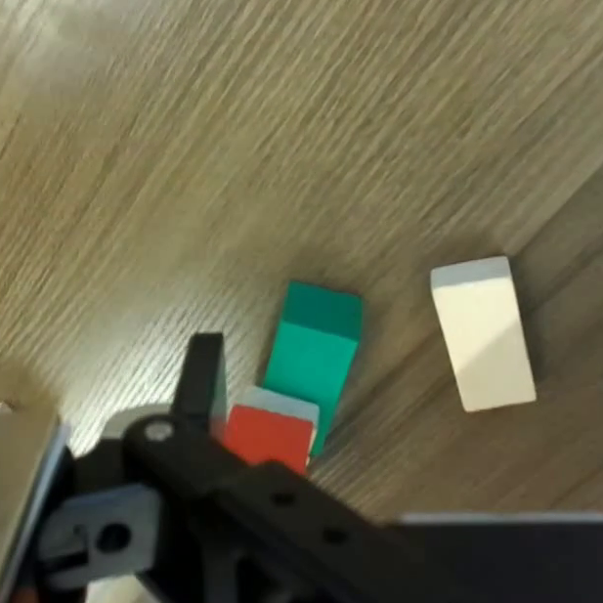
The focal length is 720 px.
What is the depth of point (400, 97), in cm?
24.3
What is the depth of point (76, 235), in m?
0.285
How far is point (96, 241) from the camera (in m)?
0.286
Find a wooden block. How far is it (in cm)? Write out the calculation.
Position in the image: (487, 342)
Opposite edges: (445, 343), (522, 327)
Size in pixels = √((522 - 445)² + (343 - 327)²) = 79 px
Real size ≈ 2.9 cm
Depth = focal length · real size / size in pixels = 720 · 2.9 / 79 = 26.4 cm
